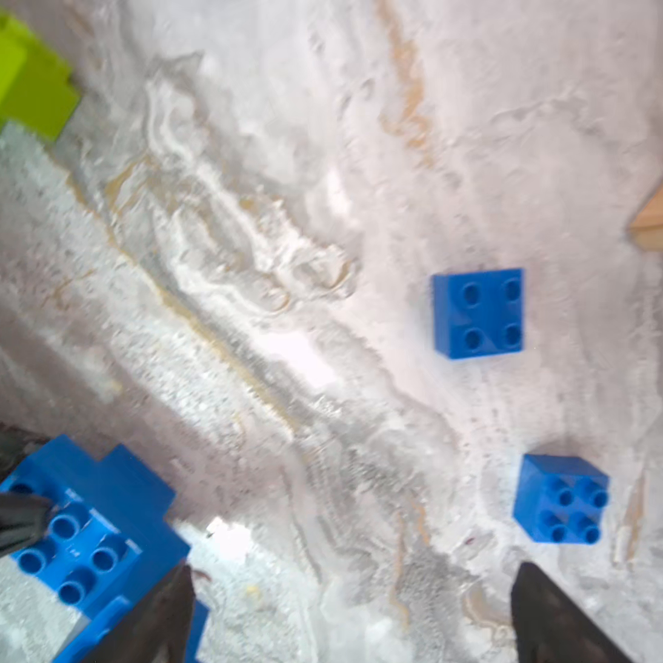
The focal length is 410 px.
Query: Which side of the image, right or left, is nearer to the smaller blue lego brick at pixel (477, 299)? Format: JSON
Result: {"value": "right"}
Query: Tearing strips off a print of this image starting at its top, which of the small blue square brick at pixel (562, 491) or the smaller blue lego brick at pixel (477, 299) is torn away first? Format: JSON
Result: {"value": "the smaller blue lego brick"}
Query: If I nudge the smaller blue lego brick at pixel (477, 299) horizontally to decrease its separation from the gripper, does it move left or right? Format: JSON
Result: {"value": "left"}
